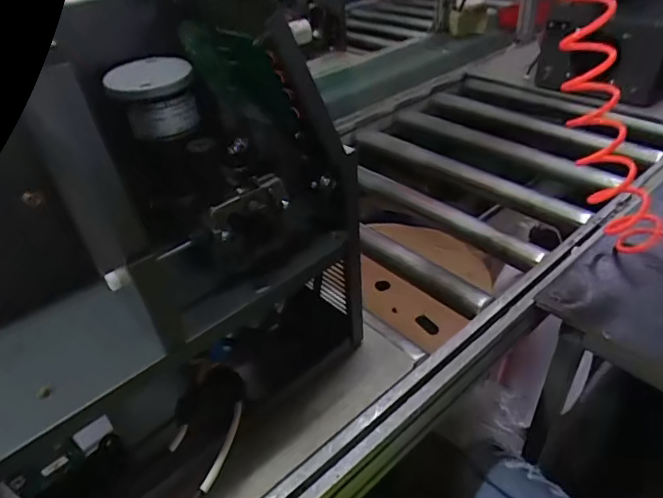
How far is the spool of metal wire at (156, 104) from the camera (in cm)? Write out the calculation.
Opposite edges: (101, 81), (192, 81)
Physical size ~ 8.0 cm
Size in the image = 192 - 101 = 91 px
Focal length ~ 480 px
Depth = focal length * physical size / size in the image = 480 * 8.0 / 91 = 42.2 cm
